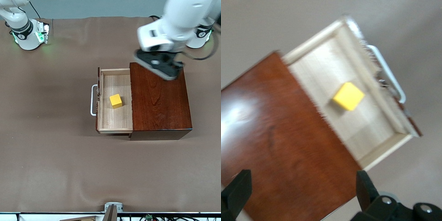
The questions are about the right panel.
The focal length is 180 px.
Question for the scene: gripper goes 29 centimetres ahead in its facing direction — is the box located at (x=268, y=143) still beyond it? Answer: no
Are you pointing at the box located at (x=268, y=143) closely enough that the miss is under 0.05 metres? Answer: no
